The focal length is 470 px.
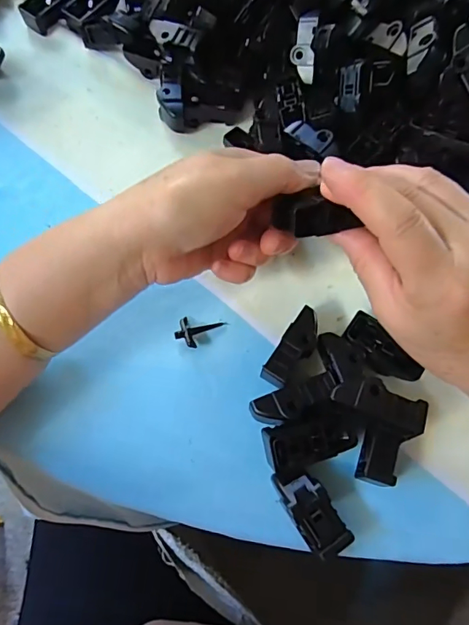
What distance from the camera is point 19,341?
230 millimetres

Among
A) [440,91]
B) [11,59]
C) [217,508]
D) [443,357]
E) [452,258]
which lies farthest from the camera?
[11,59]

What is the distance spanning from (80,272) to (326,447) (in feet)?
0.509

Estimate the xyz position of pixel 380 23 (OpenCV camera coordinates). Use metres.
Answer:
(0.098, -0.194, 0.316)

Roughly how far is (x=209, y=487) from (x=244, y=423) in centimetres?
4.0

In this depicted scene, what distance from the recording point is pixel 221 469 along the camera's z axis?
0.267 m

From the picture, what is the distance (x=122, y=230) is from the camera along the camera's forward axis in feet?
0.687

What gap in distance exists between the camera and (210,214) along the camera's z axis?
0.697ft

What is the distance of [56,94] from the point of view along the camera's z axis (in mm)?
360

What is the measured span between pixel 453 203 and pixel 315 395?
121 mm

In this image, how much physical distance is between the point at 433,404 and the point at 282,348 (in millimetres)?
94

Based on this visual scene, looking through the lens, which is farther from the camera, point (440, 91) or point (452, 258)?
point (440, 91)

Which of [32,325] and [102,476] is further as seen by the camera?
[102,476]

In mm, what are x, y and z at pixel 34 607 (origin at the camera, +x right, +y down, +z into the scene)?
(-209, 307, 490)

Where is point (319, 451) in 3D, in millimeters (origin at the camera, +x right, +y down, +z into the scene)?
(46, 74, 252)

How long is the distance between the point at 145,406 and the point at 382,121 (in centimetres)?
23.8

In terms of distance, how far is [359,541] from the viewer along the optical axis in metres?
0.253

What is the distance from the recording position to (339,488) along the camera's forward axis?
26.0 centimetres

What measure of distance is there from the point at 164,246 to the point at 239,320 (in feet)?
0.305

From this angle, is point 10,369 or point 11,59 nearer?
point 10,369

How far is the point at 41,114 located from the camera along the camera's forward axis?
35.3 cm

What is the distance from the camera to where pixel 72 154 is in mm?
340

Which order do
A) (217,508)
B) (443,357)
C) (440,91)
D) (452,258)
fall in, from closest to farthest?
1. (452,258)
2. (443,357)
3. (217,508)
4. (440,91)
